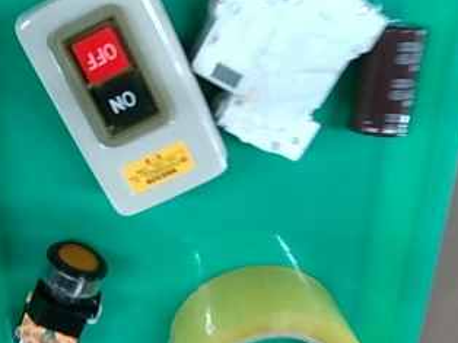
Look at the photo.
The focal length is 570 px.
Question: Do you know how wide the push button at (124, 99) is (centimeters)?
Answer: About 2.2 cm

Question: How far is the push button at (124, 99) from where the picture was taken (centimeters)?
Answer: About 23.4 cm

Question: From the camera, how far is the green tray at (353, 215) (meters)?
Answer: About 0.319 m

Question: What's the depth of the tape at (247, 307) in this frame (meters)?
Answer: About 0.302 m

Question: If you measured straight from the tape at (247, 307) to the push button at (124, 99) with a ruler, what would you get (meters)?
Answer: About 0.131 m

